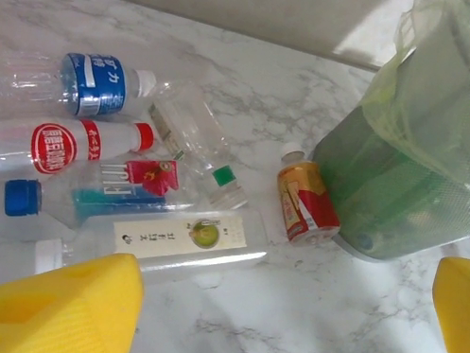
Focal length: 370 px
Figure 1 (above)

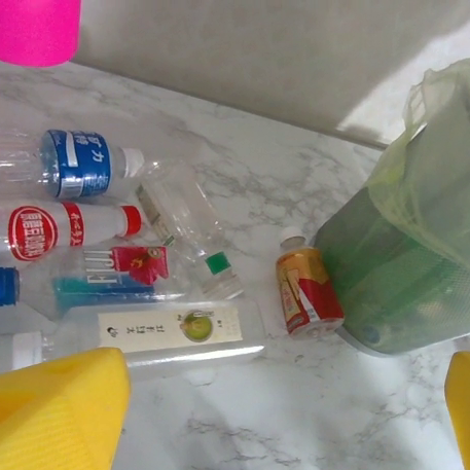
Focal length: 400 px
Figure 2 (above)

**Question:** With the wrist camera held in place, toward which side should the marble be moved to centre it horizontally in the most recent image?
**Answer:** left

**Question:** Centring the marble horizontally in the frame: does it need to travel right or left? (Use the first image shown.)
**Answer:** left

